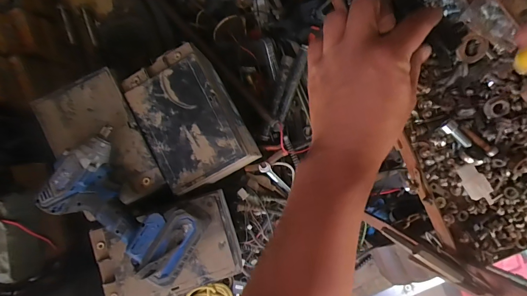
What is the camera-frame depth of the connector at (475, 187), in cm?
26.7
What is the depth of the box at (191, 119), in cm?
55.0
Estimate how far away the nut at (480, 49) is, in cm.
26.2
